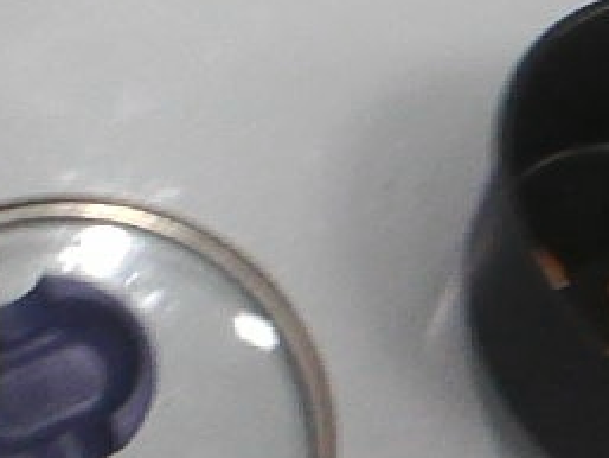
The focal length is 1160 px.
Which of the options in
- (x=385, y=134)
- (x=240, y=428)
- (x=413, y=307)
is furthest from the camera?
(x=385, y=134)

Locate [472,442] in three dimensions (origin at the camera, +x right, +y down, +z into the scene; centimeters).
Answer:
(5.5, 6.8, 39.0)

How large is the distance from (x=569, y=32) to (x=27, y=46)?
21.1 centimetres

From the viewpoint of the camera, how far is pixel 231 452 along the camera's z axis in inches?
14.96

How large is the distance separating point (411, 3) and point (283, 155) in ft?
0.323

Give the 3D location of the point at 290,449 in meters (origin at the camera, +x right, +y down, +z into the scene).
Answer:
(-0.004, 0.068, 0.382)

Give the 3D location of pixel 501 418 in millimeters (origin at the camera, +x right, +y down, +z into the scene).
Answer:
(65, 61, 395)

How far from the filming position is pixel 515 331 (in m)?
0.365

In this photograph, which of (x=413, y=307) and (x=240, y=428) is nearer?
(x=240, y=428)

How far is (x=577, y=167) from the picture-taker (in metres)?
0.443

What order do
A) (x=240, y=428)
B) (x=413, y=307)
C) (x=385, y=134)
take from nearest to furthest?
(x=240, y=428)
(x=413, y=307)
(x=385, y=134)

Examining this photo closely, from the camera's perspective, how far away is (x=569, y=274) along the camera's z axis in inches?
16.52

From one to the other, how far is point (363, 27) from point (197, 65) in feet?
0.235

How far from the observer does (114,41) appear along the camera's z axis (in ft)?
1.499

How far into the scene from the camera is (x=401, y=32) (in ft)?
1.558

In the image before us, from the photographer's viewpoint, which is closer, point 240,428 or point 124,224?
point 240,428

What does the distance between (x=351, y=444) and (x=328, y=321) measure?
42 mm

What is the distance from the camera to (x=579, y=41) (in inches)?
15.01

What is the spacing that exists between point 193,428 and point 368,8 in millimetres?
192

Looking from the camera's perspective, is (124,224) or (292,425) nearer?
(292,425)

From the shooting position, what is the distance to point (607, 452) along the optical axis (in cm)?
35.3

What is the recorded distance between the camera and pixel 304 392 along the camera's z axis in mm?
387

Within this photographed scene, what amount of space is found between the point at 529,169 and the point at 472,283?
0.198 feet
